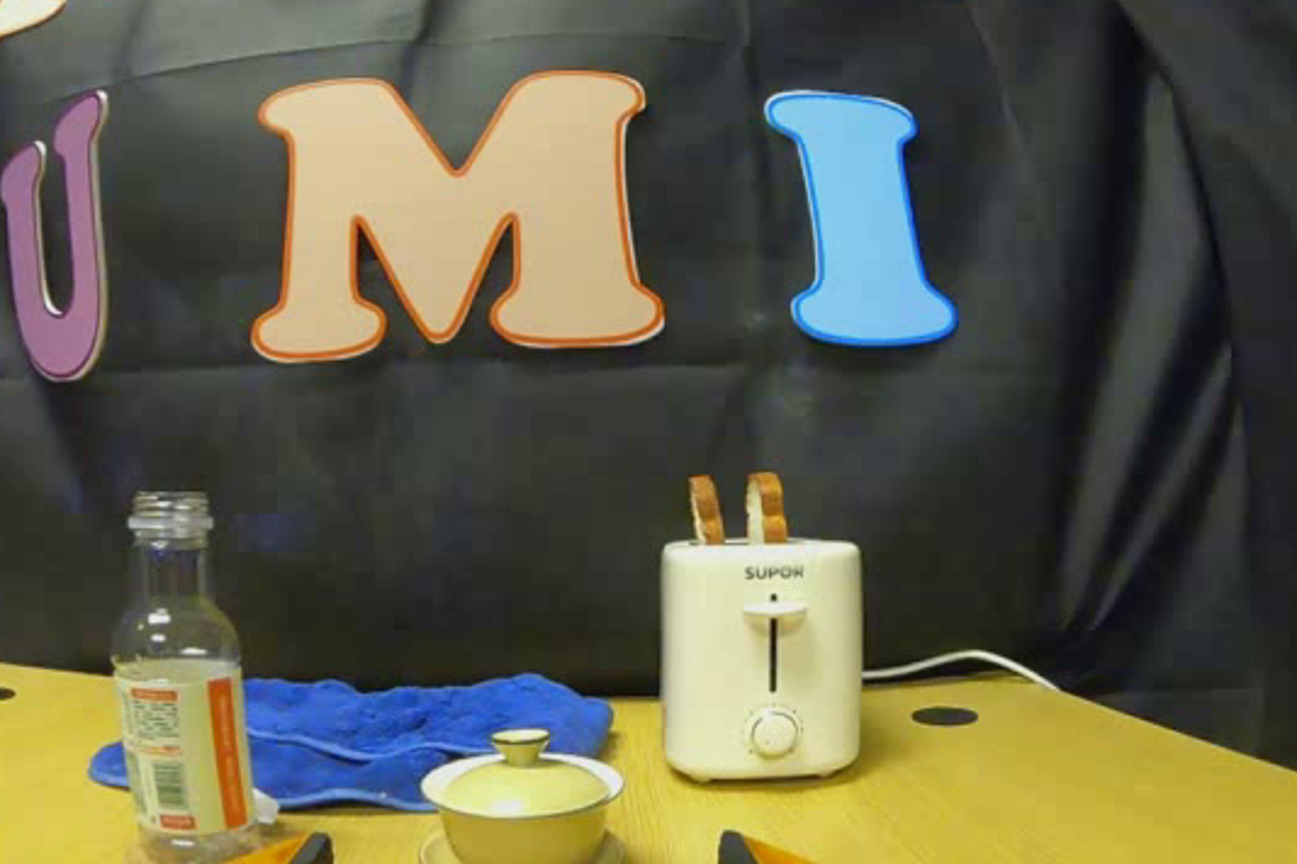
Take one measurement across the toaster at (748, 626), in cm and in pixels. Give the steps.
Real size ≈ 12.5 cm
Endpoints: (663, 626), (860, 626)
Size in pixels = 860 - 663 = 197 px
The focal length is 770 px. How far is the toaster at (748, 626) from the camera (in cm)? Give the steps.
Distance = focal length * real size / size in pixels = 770 * 12.5 / 197 = 48.9 cm
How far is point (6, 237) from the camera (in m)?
0.667
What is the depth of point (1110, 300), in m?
0.629
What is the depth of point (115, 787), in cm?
42.4
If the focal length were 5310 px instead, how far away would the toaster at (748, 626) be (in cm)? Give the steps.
Distance = focal length * real size / size in pixels = 5310 * 12.5 / 197 = 336.9 cm
